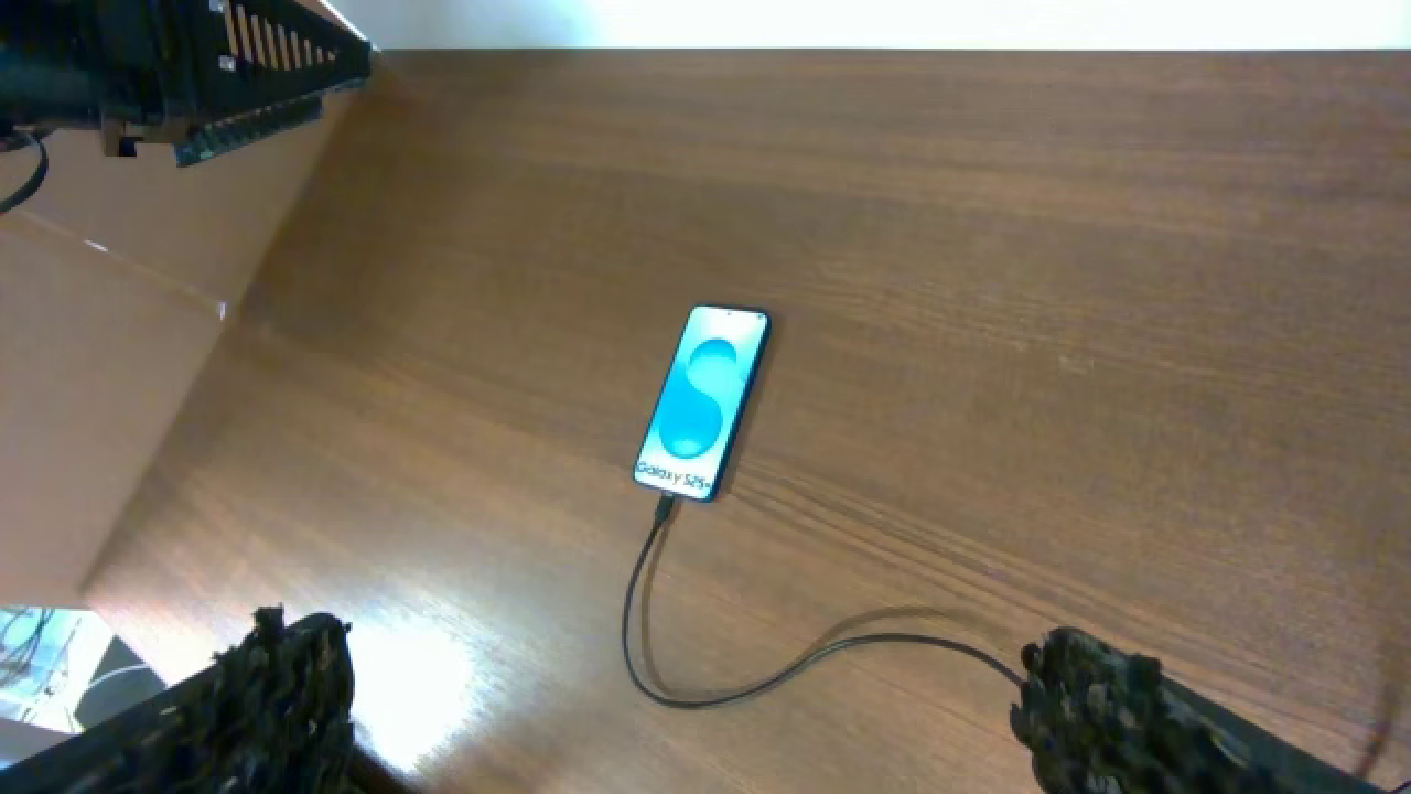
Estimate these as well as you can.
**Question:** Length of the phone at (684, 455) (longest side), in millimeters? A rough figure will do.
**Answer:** about 158 mm

